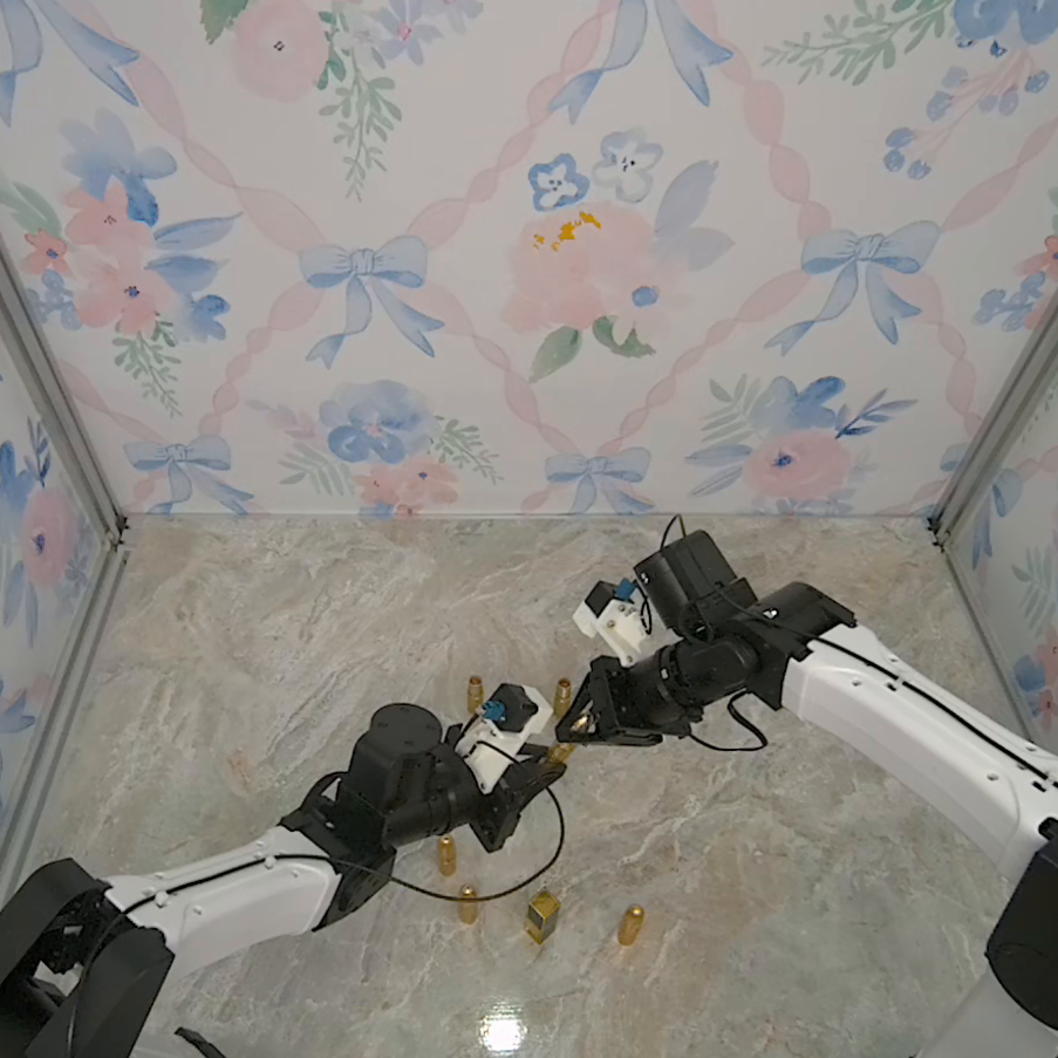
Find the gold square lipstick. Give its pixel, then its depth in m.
(543, 912), 0.825 m
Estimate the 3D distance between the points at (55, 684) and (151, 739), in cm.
20.2
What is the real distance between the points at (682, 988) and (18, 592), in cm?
86.6
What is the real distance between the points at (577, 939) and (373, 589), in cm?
51.3
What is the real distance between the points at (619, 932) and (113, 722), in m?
0.620
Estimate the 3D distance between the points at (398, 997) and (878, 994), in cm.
46.0
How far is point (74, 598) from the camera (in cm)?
119.3
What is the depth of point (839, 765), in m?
0.995
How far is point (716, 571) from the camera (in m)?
0.672
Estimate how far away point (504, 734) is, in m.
0.715
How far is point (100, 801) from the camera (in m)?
0.965
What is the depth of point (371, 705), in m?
1.047
